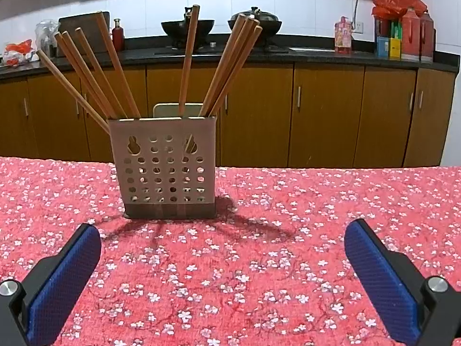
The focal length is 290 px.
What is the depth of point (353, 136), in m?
1.592
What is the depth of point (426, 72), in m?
1.457
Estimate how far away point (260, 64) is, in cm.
145.3
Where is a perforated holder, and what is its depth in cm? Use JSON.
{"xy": [164, 157], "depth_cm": 35.5}
